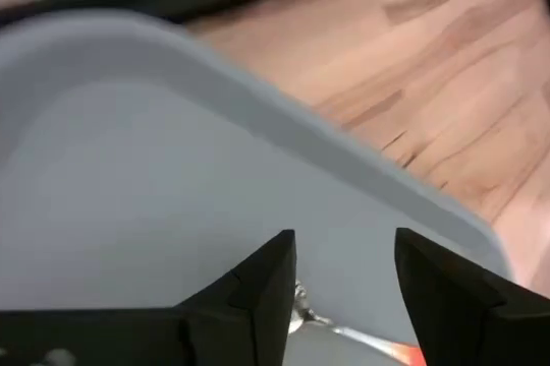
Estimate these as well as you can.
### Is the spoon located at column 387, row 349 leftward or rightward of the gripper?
right

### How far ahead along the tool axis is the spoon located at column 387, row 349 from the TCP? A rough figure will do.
7 centimetres

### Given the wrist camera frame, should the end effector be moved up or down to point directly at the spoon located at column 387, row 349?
down

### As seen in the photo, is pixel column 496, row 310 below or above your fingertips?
below

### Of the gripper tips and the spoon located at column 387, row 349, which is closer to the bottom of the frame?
the spoon located at column 387, row 349

